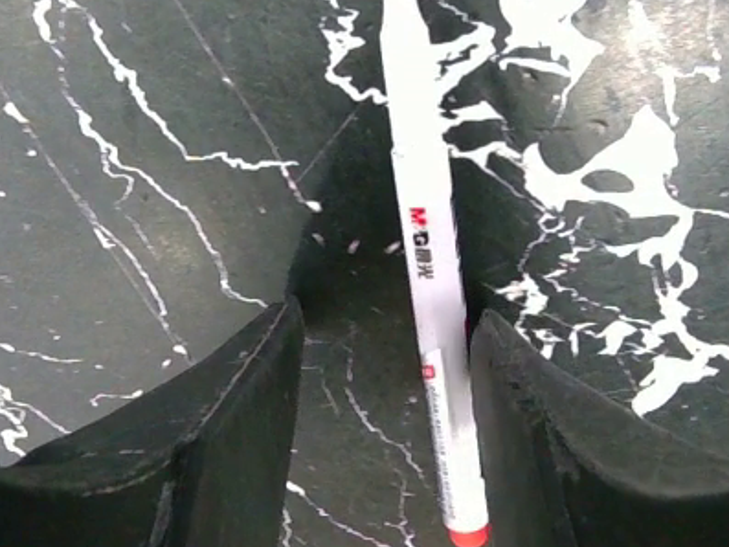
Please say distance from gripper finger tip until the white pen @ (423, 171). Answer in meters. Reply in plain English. Right now, the white pen is 0.037 meters from the gripper tips.
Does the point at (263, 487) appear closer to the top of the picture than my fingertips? No.
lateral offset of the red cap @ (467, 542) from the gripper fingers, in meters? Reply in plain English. Compared with the fingertips, the red cap @ (467, 542) sits off to the side by 0.020 meters right.
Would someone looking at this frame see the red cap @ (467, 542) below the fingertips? Yes.
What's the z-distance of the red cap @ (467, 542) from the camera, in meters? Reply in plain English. The scene depth at the red cap @ (467, 542) is 0.172 meters.
